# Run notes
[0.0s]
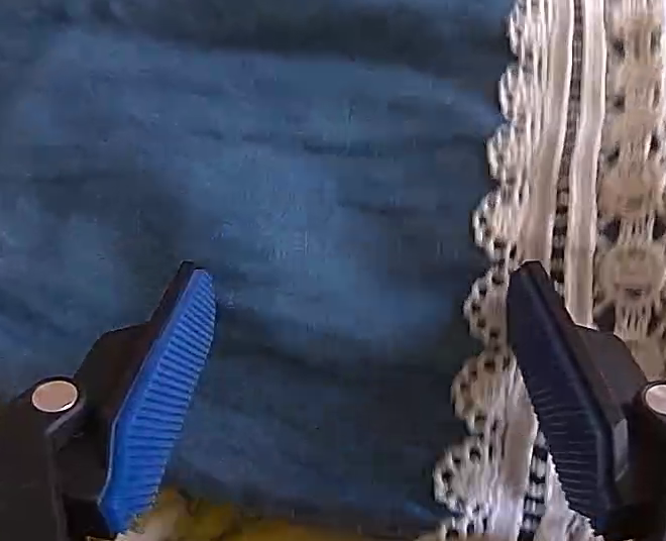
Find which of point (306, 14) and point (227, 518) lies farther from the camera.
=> Point (306, 14)
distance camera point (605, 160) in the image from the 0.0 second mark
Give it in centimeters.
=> ~13.5 centimeters
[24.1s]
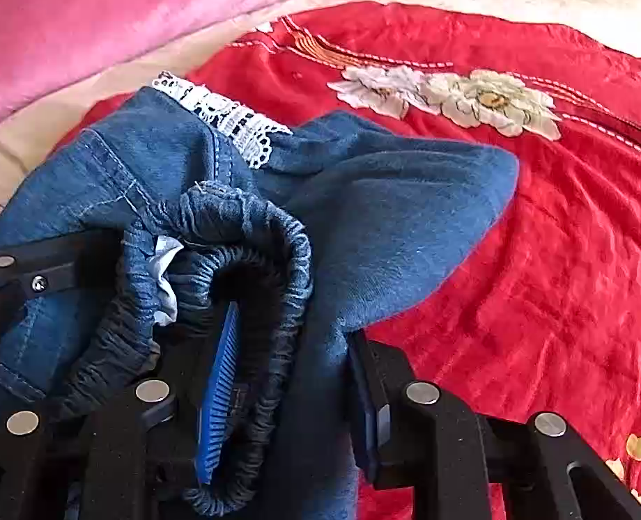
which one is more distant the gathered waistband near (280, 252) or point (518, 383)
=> Point (518, 383)
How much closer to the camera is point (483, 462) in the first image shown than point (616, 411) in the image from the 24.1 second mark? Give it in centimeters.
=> 3.8 centimeters
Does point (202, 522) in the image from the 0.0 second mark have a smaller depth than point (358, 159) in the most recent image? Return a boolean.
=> True
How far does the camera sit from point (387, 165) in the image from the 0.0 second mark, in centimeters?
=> ~14.8 centimeters
